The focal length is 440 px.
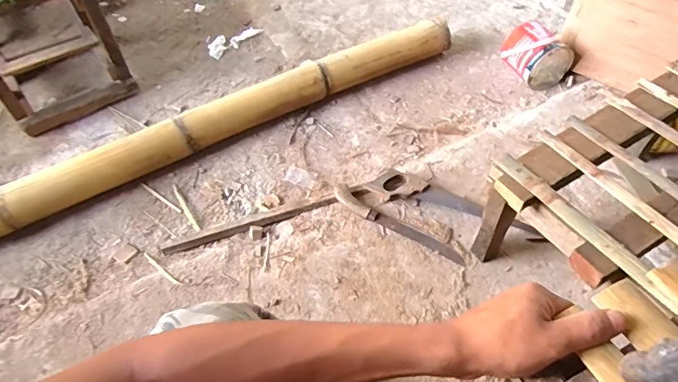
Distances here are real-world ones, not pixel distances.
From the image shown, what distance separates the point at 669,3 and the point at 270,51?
49.77 inches

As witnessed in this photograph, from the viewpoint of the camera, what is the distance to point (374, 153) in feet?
4.304

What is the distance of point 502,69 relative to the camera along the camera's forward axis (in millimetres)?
1519

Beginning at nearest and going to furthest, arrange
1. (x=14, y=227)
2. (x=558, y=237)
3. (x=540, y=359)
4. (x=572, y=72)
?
(x=540, y=359) → (x=558, y=237) → (x=14, y=227) → (x=572, y=72)

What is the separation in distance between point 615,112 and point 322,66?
815mm

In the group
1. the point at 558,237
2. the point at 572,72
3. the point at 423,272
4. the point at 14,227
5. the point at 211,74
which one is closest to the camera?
the point at 558,237

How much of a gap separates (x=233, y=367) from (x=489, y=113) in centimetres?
125.2

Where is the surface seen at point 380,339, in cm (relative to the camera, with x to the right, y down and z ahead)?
(3.1, 11.3, 33.1)

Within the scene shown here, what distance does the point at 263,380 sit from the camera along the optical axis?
1.071ft

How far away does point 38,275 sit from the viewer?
1.077 metres

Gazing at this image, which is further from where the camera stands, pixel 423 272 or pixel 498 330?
pixel 423 272

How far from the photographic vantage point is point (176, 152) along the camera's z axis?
1257mm

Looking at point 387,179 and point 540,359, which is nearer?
point 540,359

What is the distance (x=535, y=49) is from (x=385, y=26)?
61.5 cm

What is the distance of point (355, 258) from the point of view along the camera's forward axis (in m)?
1.048

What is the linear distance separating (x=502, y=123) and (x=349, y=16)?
0.828 m

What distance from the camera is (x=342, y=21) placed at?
1.781 m

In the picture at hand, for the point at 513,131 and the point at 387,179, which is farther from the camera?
the point at 513,131

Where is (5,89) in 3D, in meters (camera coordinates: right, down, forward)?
(-0.983, -0.300, 1.280)

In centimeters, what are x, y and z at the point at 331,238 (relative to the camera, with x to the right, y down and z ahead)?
(-2.0, 11.8, 108.8)

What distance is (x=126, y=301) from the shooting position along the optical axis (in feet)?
3.303

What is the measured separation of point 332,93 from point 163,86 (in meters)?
0.636

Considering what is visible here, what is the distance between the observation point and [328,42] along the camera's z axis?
65.82 inches
